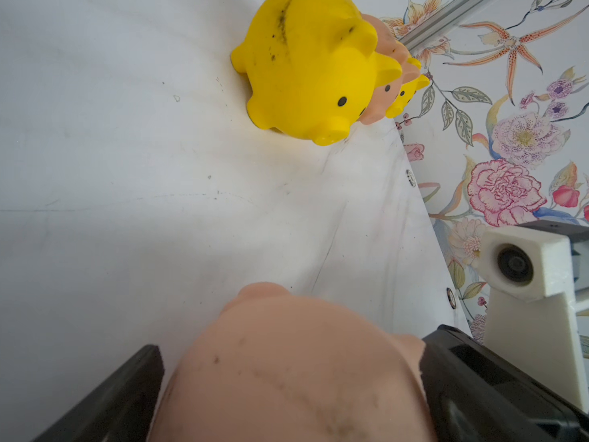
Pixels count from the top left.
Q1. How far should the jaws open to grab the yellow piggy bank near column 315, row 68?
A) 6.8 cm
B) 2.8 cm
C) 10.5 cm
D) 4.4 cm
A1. C) 10.5 cm

